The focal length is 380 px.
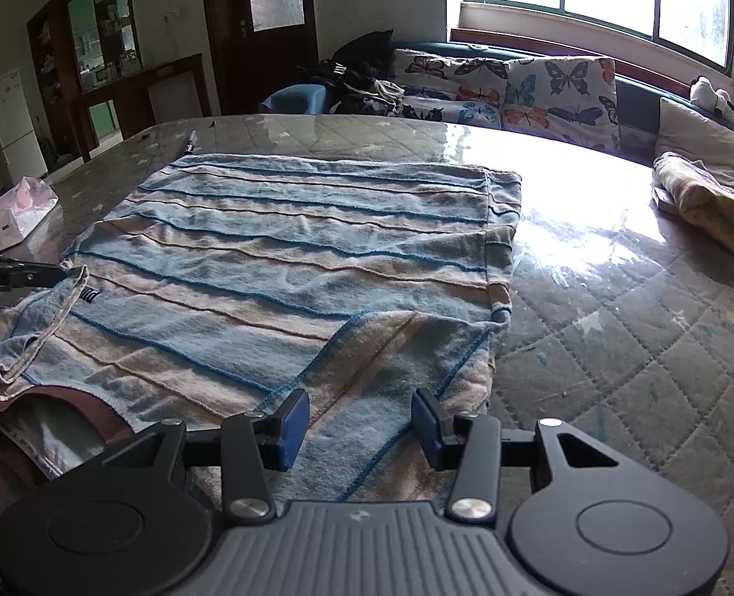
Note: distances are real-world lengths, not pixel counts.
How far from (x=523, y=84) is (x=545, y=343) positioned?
5.705ft

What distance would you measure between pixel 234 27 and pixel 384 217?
2807 mm

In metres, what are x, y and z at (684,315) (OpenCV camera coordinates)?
(0.237, 0.011, 0.207)

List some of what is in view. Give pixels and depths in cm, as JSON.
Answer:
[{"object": "striped blue-and-pink shirt", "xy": [308, 260], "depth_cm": 26.7}]

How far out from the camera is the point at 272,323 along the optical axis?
219 millimetres

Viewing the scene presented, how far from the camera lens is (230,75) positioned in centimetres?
229.1

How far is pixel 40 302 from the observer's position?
0.736 ft

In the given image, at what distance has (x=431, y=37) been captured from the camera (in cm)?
166.7

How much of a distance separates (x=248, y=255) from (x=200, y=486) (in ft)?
0.60

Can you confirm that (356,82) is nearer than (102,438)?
No

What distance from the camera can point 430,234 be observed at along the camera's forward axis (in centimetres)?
28.6

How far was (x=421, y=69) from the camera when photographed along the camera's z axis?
1.60 m

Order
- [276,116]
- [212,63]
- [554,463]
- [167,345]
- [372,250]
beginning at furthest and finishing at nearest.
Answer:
[212,63]
[276,116]
[372,250]
[167,345]
[554,463]

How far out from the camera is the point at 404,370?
0.18m

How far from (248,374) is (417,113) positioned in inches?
64.76

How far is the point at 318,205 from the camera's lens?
0.33 meters

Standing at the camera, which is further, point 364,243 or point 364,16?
point 364,16

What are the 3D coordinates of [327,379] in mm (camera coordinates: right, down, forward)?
(-19, 39, 177)
